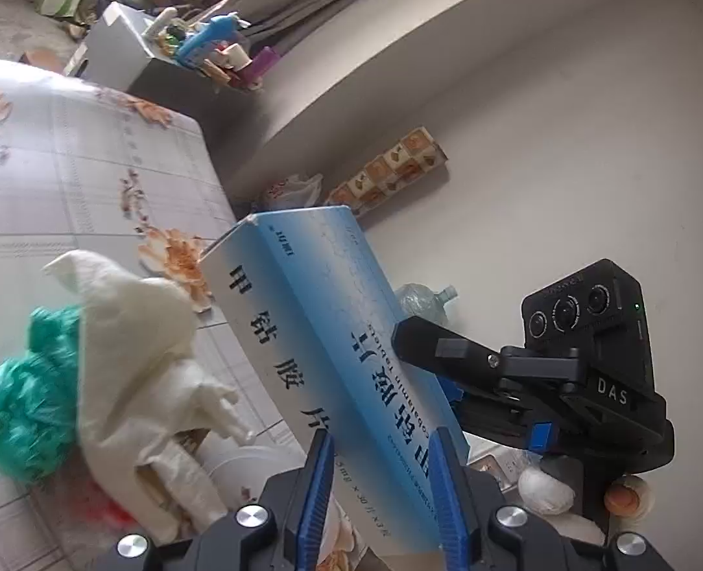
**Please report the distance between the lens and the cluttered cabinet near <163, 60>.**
821 millimeters

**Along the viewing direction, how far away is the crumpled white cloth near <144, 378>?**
194 millimeters

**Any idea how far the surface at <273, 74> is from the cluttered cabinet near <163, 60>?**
640 millimeters

